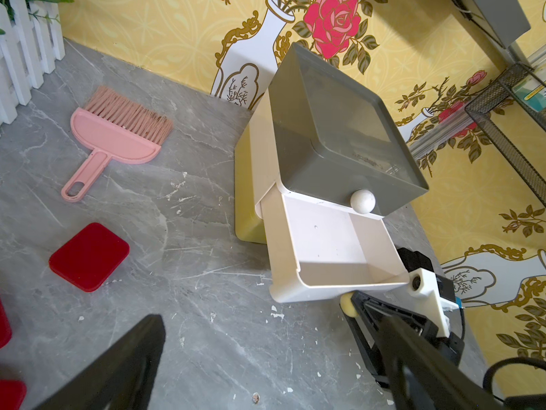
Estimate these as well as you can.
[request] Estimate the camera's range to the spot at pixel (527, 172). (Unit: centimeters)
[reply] About 57.3 cm from the camera.
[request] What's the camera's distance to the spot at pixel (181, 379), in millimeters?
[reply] 261 mm from the camera.
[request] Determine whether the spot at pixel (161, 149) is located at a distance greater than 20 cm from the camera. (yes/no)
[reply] Yes.
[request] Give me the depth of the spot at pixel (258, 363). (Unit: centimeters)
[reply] I'd estimate 31.1 cm.
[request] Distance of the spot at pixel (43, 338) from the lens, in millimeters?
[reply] Maybe 220 mm.
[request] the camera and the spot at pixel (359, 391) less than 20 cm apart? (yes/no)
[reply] No.
